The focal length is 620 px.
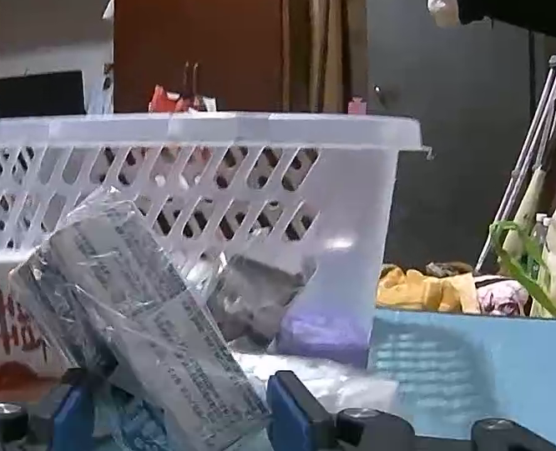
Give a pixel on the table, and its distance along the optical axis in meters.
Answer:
[506,372], 0.313 meters

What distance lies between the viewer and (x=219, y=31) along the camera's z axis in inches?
99.35

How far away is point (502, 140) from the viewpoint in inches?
104.12

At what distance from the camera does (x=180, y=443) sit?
12.4 cm

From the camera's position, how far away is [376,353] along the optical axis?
1.132 feet

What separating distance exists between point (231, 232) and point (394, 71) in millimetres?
2560

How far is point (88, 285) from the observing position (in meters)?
0.133

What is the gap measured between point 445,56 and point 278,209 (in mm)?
2578

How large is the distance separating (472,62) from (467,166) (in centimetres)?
46.2

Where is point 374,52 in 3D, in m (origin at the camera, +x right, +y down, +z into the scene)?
(0.444, -0.770, 2.698)

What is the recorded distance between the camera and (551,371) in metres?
0.311

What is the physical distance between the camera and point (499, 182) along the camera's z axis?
8.736 ft

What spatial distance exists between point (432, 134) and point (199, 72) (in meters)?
1.053

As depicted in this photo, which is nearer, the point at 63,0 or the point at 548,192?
the point at 548,192

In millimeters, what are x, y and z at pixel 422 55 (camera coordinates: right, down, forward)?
(654, -749, 2656)

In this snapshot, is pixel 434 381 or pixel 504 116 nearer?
pixel 434 381

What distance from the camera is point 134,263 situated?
0.454ft

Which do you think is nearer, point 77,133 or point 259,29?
point 77,133
